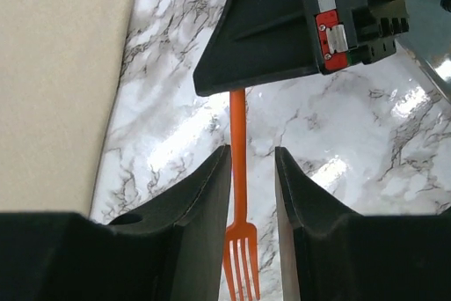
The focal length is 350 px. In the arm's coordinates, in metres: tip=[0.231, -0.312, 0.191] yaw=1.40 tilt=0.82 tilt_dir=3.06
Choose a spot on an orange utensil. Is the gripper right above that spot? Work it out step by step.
Orange utensil: at (240, 232)
Going straight down, the gripper lands at: (278, 120)
Error right in the picture: about -0.014 m
Error up in the picture: about -0.054 m
Picture right, in the arm's axes = (cos(yaw), sin(yaw)) = (cos(1.40), sin(1.40)) = (0.170, 0.985)
Picture up, in the arm's axes = (-sin(yaw), cos(yaw)) = (-0.985, 0.170)
Move = error right * picture right + error up * picture up = -0.014 * (0.170, 0.985) + (-0.054) * (-0.985, 0.170) = (0.051, -0.023) m
New position = tip + move = (0.231, -0.312) + (0.051, -0.023) = (0.282, -0.335) m
Length of the move = sqrt(0.051^2 + (-0.023)^2) = 0.056 m
Lined up (within 0.02 m)? 0.056 >= 0.02, so no
